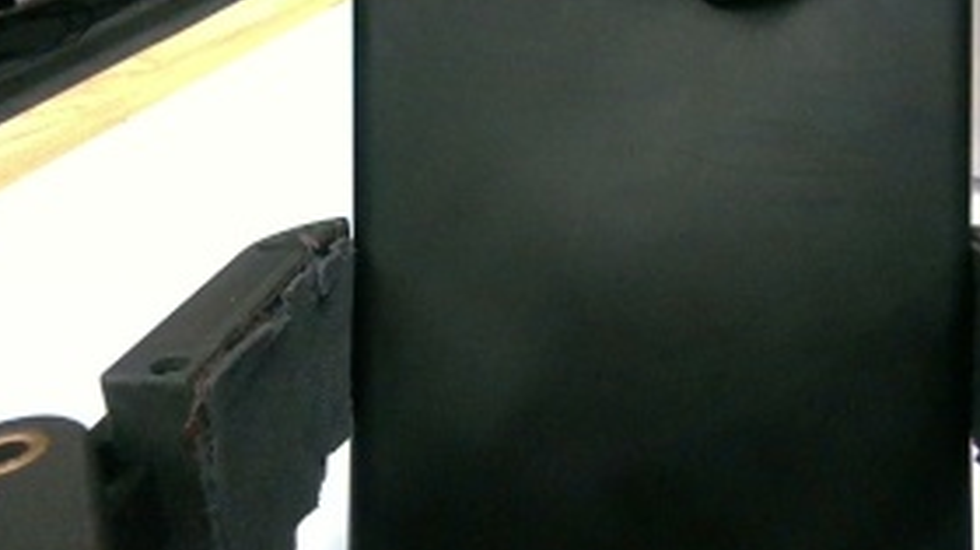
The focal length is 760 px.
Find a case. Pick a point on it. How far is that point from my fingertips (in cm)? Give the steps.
Where the fingertips would meet: at (645, 293), depth ~ 11.4 cm
Case: at (663, 257), depth ~ 8.4 cm
Forward = object depth - fingertip depth = 8.4 - 11.4 = -3.0 cm
Right of the fingertips ~ -0.1 cm
Down from the fingertips ~ -0.6 cm
Straight-line distance = sqrt(forward**2 + right**2 + down**2) = sqrt((-3.0)**2 + (-0.1)**2 + (-0.6)**2) = 3.1 cm
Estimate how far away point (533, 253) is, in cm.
8.4
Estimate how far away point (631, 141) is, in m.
0.085
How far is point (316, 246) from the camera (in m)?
0.085
